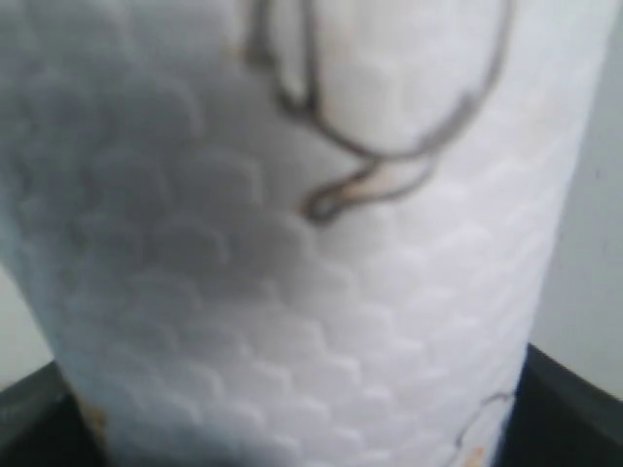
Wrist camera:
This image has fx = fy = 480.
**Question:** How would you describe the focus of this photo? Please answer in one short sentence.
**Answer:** The photo is blurry, with soft and indistinct details.

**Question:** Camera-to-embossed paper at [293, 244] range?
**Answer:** 5.0 centimetres

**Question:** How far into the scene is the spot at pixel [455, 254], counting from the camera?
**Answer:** 5.4 centimetres

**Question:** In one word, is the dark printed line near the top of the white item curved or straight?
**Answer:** Curved

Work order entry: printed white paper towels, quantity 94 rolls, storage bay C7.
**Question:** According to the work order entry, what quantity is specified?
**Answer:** 94 rolls

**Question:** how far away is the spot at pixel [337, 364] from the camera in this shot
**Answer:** 5.6 centimetres

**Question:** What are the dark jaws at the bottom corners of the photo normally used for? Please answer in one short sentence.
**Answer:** They are normally used for gripping and holding objects.

